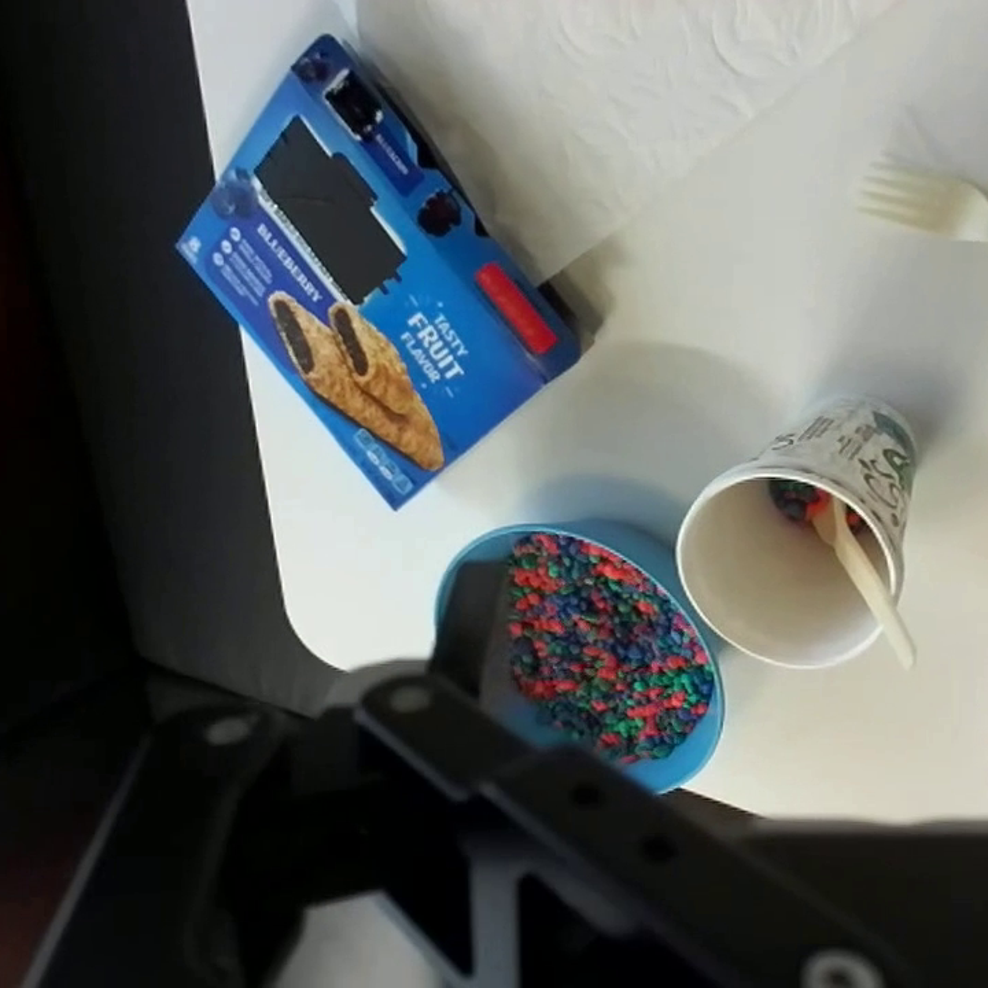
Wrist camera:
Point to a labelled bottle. not in frame
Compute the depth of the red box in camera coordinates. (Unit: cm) not in view
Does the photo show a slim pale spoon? yes
